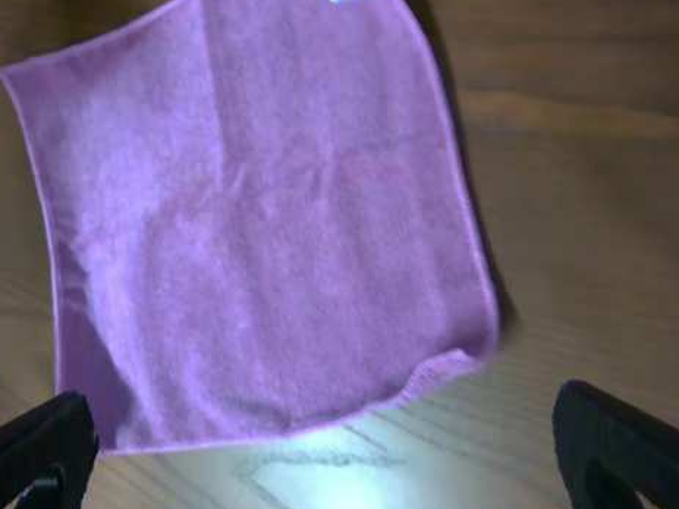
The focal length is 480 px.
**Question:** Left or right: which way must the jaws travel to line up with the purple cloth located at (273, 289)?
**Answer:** Going by the photo, left.

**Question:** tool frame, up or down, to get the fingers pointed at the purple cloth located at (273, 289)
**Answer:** You'd move down.

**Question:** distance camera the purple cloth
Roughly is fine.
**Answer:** Maybe 29 cm.

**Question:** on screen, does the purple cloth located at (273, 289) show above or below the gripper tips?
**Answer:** The purple cloth located at (273, 289) appears above the gripper tips in the shot.

